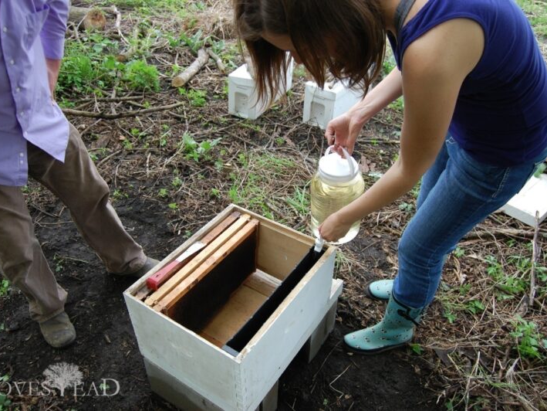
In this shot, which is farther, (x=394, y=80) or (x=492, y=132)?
(x=394, y=80)

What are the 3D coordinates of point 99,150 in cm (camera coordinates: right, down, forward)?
(-152, -48, 380)

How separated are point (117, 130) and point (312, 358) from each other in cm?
280

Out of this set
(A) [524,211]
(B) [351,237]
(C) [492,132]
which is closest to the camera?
(C) [492,132]

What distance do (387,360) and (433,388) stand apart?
0.85 ft

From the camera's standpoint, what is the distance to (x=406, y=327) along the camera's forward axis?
2.34 m

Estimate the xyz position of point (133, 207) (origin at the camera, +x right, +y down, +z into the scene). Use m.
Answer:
(-1.07, 0.01, 3.31)

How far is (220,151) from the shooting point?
3.88 m

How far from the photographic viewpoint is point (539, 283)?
2.91m

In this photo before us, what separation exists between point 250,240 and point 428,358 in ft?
3.84

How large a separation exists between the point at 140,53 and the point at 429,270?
14.4ft

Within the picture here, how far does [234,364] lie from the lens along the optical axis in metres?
1.50

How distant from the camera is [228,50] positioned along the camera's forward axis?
5.46m

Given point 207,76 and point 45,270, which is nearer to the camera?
point 45,270

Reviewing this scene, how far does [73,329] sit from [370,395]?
1639 millimetres

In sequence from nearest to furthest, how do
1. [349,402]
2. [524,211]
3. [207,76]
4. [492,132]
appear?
[492,132]
[349,402]
[524,211]
[207,76]

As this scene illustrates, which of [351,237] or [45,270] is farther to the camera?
[351,237]

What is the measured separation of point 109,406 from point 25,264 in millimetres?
810

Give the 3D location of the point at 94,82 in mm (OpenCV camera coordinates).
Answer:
(-1896, -1303, 4609)

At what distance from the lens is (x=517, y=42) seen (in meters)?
1.32

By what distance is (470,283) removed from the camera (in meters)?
2.88

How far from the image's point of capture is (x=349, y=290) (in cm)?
277

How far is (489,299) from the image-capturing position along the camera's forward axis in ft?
9.11
